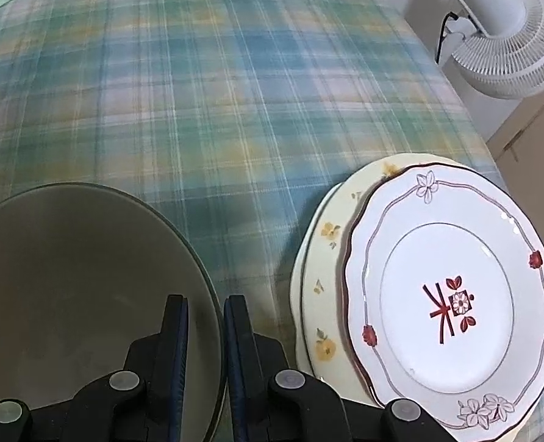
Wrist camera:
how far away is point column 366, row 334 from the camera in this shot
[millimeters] About 184 mm
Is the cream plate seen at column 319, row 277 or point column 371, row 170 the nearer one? The cream plate seen at column 319, row 277
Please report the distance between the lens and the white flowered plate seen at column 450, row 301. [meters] About 0.226 m
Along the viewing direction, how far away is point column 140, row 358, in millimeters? About 88 mm
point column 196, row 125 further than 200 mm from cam Yes
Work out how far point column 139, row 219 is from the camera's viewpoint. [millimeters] About 129 mm
